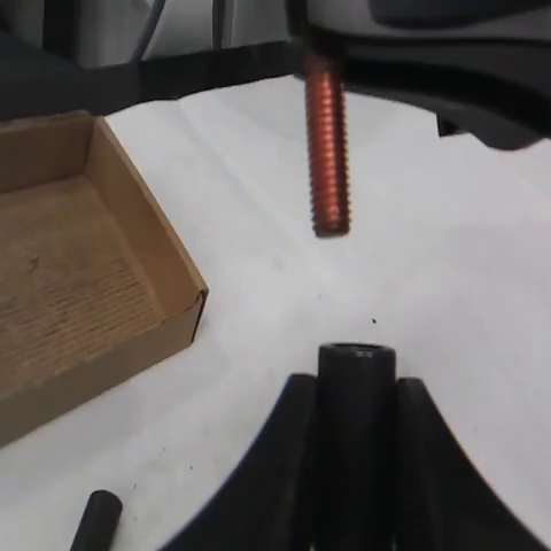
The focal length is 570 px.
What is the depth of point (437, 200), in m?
0.542
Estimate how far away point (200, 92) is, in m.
0.520
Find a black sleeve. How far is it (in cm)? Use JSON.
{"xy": [356, 364], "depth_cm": 11.3}
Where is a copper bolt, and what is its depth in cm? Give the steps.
Position in the image: (325, 148)
Endpoints: (322, 57), (332, 236)
Apparent size = √((332 − 322)² + (236 − 57)²) = 179 px
True size ≈ 3.5 cm
Depth = focal length × true size / apparent size = 570 × 3.5 / 179 = 11.1 cm
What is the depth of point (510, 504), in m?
0.330
